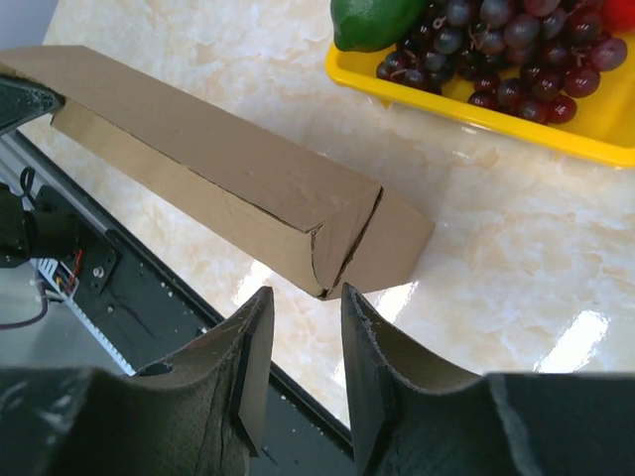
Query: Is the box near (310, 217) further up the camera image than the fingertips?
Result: Yes.
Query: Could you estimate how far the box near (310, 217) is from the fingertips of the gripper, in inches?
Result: It measures 1.5 inches.
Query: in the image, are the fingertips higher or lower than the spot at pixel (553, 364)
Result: In the image, the fingertips appear higher than the spot at pixel (553, 364).
